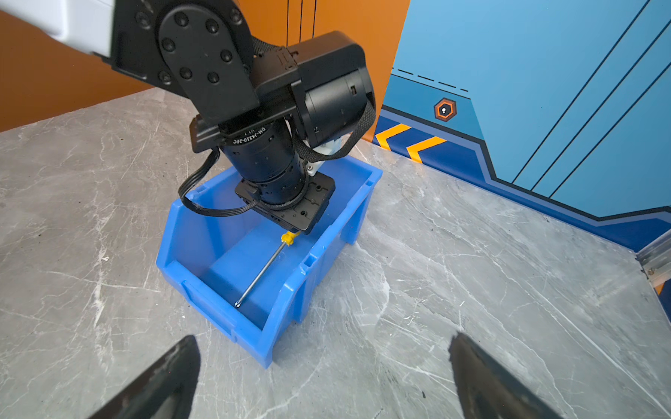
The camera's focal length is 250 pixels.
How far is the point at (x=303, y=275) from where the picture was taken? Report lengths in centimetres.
21.5
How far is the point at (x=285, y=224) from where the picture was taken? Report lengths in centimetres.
28.4
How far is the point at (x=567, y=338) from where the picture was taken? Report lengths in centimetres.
34.4
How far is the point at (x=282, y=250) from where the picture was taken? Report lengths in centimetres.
36.2
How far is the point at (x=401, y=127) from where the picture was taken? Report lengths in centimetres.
60.5
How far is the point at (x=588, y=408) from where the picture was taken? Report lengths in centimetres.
29.1
